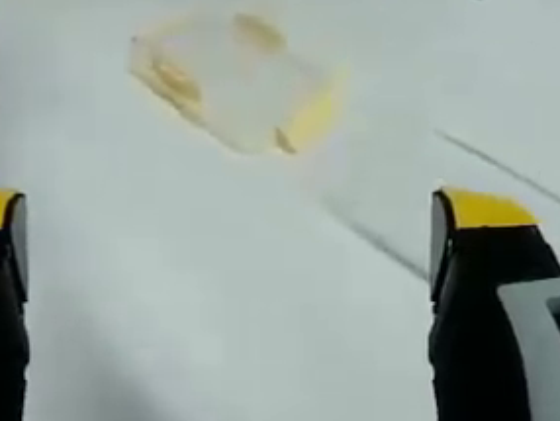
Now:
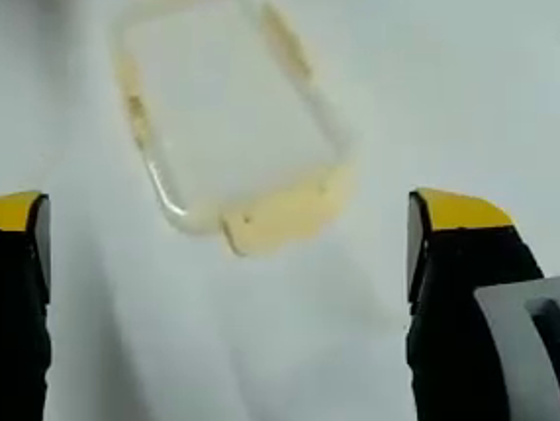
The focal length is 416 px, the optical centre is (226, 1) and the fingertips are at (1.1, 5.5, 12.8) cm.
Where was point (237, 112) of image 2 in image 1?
[245, 80]
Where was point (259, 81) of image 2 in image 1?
[251, 59]
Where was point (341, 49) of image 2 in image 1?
[302, 28]
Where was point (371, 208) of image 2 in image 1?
[361, 106]
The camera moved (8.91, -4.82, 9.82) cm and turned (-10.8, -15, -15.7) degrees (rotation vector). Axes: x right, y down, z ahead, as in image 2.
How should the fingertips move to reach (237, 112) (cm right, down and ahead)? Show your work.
Same point in image 1: (245, 80)
Lens distortion: small
With the camera's turn undone = (245, 80) rotated by (10.8, 15, 15.7) degrees = (343, 20)
Parallax in x = 343 - 237 = 106 px
Pixels from centre = 343 - 226 = 117 px
Depth = (focal length * move right - pixels from centre * move ahead) / parallax = (416 * 8.91 - 117 * 9.82) / 106 = (3706.56 - 1148.94) / 106 = 2557.62 / 106 = 24.1 cm
Right of the camera ~ 0.7 cm
Down from the camera ~ 6.7 cm
From the fingertips = (right, down, depth) - fingertips = (0.7, 6.7, 24.1) - (1.1, 5.5, 12.8) = (-0.4, 1.2, 11.3) cm
Is that point where the fingertips would close? no
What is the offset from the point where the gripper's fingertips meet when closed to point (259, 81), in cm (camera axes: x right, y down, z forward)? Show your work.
Same point in image 1: (251, 59)
Lens distortion: small
With the camera's turn undone = (251, 59) rotated by (10.8, 15, 15.7) degrees = (356, 2)
Parallax in x = 356 - 259 = 97 px
Pixels from centre = 356 - 226 = 130 px
Depth = (focal length * move right - pixels from centre * move ahead) / parallax = (416 * 8.91 - 130 * 9.82) / 97 = (3706.56 - 1276.6) / 97 = 2429.96 / 97 = 25.1 cm
Right of the camera = (x - centre x) * depth / focal length = (259 - 226) * 25.1 / 416 = 2.0 cm
Down from the camera = (y - centre y) * depth / focal length = (81 - 1) * 25.1 / 416 = 4.8 cm
From the fingertips = (right, down, depth) - fingertips = (2.0, 4.8, 25.1) - (1.1, 5.5, 12.8) = (0.9, -0.7, 12.3) cm
Is that point where the fingertips would close? no
